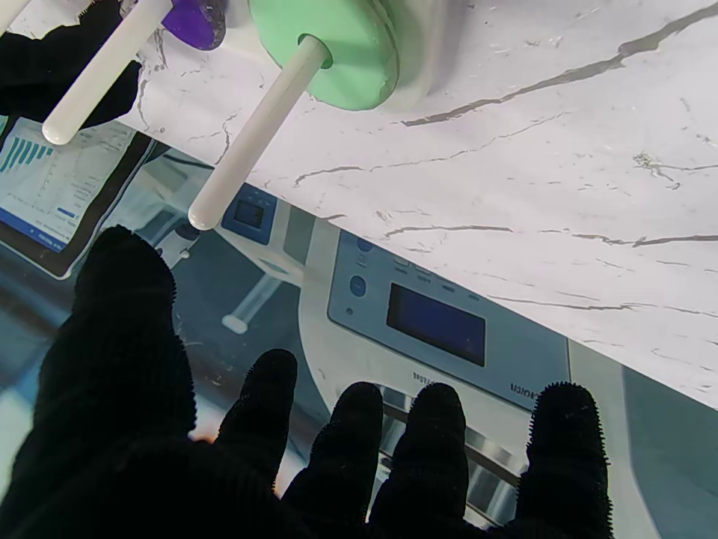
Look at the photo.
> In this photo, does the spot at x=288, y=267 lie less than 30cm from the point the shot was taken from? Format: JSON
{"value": false}
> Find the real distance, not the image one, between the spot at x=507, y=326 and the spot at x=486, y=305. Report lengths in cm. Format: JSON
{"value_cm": 3.6}
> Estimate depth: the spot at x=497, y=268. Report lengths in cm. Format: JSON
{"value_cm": 28.4}
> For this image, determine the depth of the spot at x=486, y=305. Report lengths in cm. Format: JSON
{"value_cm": 54.5}
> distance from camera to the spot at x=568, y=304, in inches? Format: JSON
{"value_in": 10.7}
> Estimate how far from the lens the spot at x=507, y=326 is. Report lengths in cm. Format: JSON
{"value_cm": 53.2}
